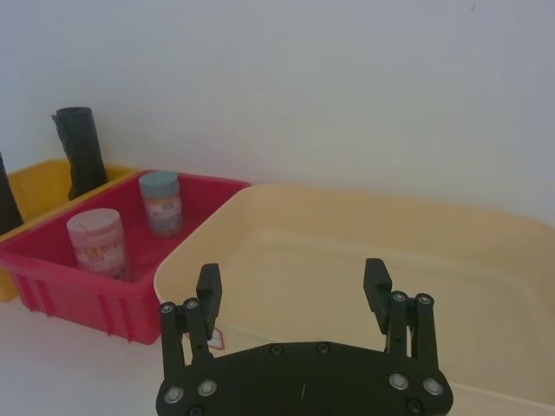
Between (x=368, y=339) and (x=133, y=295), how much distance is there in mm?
209

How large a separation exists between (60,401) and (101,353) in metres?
0.04

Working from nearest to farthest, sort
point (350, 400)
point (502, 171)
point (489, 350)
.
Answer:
point (350, 400) → point (489, 350) → point (502, 171)

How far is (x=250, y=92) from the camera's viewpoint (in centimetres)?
42.9

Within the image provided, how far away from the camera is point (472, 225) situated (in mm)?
383

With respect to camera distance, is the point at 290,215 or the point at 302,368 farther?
the point at 290,215

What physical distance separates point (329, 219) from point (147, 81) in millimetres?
313

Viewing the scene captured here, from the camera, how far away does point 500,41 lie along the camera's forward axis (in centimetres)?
32.9

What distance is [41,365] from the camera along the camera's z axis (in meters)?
0.29

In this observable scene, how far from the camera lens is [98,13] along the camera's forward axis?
45.0 cm

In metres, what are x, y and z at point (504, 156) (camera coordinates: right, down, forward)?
(0.246, -0.056, 0.369)

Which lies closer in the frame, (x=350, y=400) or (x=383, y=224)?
(x=350, y=400)

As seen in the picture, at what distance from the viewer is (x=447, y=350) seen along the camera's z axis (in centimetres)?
30.1

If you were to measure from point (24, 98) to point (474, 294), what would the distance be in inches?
27.82

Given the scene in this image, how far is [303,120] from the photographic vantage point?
16.64 inches

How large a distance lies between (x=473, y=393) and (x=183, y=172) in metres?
0.44

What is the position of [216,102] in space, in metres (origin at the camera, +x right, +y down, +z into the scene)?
(-0.083, -0.139, 0.450)

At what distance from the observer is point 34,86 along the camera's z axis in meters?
0.53

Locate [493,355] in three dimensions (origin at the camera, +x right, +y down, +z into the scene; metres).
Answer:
(0.189, 0.130, 0.296)

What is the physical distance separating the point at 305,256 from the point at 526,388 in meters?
0.24

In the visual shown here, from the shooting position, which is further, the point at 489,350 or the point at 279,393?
the point at 489,350

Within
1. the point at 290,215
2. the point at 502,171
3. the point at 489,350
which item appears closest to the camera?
the point at 489,350

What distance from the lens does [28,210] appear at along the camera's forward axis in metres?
0.53
